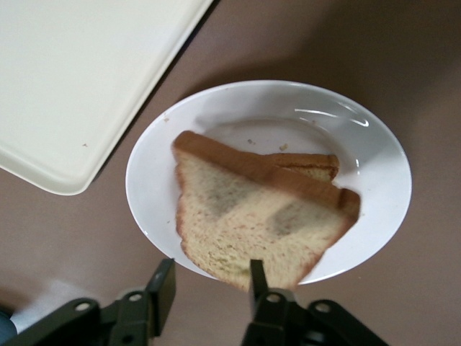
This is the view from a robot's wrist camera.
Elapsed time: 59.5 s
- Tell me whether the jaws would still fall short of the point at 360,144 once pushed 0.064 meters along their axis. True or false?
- False.
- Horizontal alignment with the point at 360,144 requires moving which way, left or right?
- Right.
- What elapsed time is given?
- The elapsed time given is 59.5 s.
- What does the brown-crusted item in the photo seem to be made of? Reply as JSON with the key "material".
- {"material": "bread"}
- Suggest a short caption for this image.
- Sliced bread on a white plate
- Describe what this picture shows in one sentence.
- Sliced bread rests on a white oval plate on a brown surface, with a pale tray at the upper left and dark gripper fingers at the bottom edge.
